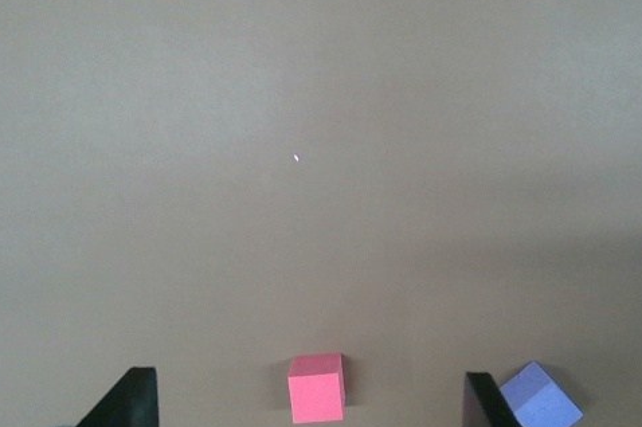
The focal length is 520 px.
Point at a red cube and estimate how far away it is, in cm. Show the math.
Position in the image: (314, 387)
Edges: (314, 354), (319, 422)
Size in the image = √((319 − 314)² + (422 − 354)²) = 68 px
Real size ≈ 8.1 cm
Distance = focal length × real size ÷ size in the image = 520 × 8.1 ÷ 68 = 61.9 cm
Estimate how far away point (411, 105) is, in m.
0.626
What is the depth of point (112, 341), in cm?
67.5
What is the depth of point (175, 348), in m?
0.674
